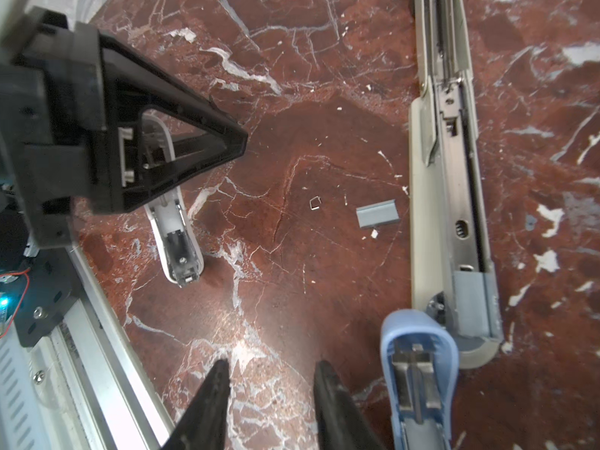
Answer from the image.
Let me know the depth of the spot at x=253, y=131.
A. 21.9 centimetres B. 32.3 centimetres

A

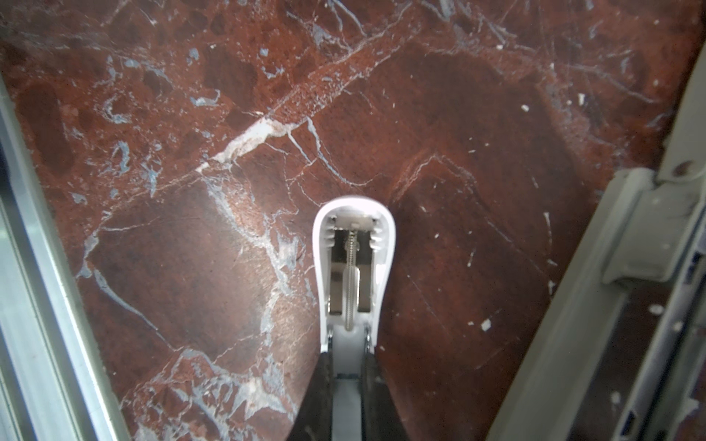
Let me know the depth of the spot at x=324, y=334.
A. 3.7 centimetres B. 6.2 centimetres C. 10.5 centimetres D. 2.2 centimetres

C

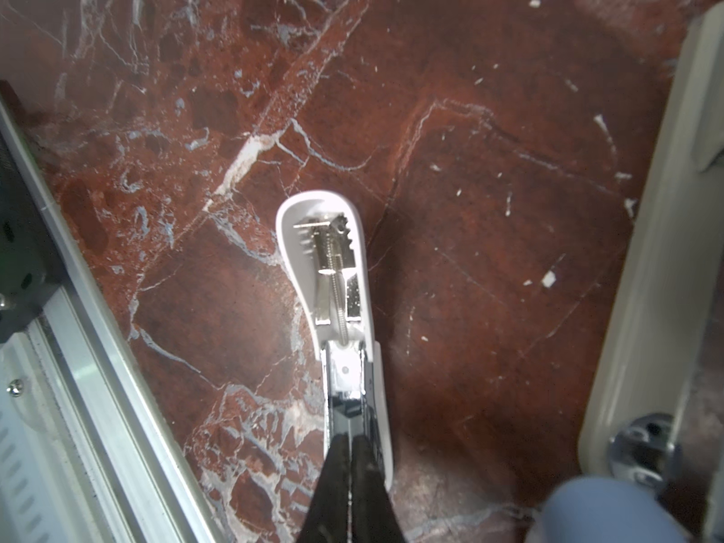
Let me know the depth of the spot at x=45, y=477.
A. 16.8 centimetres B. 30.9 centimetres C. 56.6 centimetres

A

